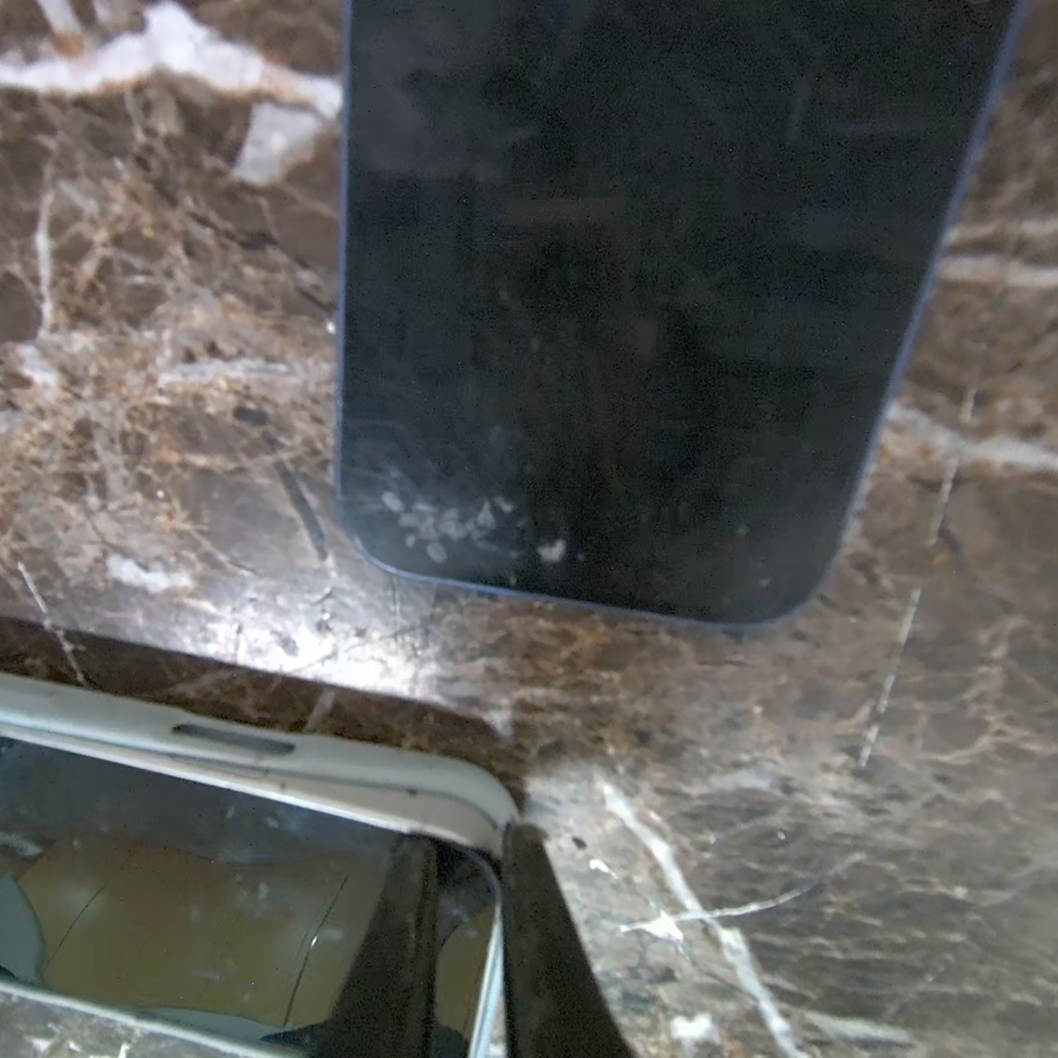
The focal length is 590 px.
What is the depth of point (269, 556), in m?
0.099
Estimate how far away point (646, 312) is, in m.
0.074
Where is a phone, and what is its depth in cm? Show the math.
Location: (649, 192)
Edge pixels: (342, 295), (918, 313)
Span in the image = sqrt((918 - 342)^2 + (313 - 295)^2) = 576 px
Real span: about 7.0 cm
Distance from the camera = focal length * real span / span in the image = 590 * 7.0 / 576 = 7.2 cm
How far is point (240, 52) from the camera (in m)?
0.077
